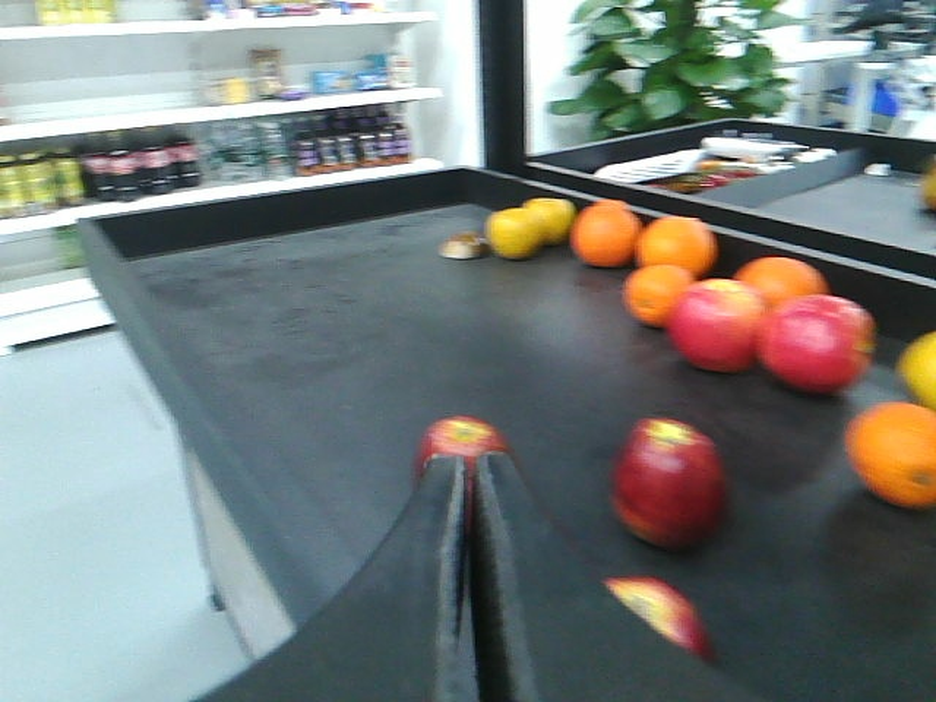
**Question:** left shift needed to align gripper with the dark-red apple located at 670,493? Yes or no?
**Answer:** no

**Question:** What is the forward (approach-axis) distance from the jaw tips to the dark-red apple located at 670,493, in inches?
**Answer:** 11.8 inches

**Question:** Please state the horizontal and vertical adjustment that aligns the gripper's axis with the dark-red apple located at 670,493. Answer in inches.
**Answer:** right by 5.4 inches, down by 7.8 inches

